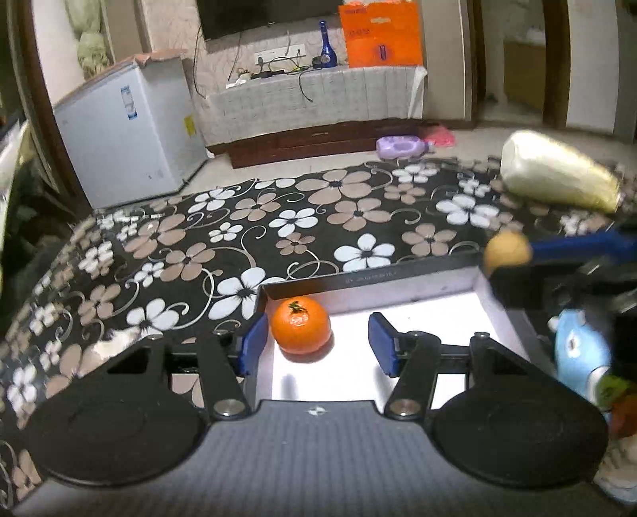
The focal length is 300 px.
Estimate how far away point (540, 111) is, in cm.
208.9
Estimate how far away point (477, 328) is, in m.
0.20
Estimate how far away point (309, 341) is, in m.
0.19
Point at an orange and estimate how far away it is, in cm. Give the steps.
Position in the image: (299, 325)
Endpoints: (294, 297), (306, 353)
Apparent size = sqrt((306 - 294)^2 + (353 - 297)^2) = 57 px
Actual size ≈ 4.0 cm
Distance = focal length * actual size / apparent size = 300 * 4.0 / 57 = 21.1 cm
